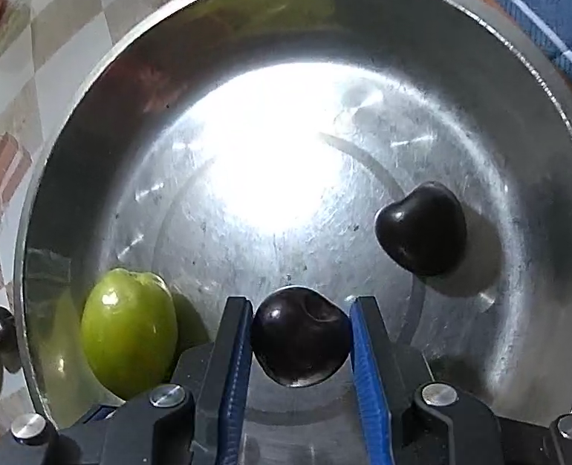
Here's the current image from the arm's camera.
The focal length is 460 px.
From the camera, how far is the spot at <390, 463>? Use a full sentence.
The distance between the lens and the spot at <390, 463> is 72 mm.

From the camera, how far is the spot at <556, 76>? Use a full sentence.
The distance between the lens and the spot at <556, 76> is 110 mm.

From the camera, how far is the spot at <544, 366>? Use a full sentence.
The distance between the lens and the spot at <544, 366> is 117 mm.

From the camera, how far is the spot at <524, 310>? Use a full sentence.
The distance between the lens and the spot at <524, 310> is 132 mm.

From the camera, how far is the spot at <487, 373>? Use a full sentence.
The distance between the lens and the spot at <487, 373> is 135 mm.

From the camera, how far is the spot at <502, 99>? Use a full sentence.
The distance between the lens and the spot at <502, 99> is 130 mm.

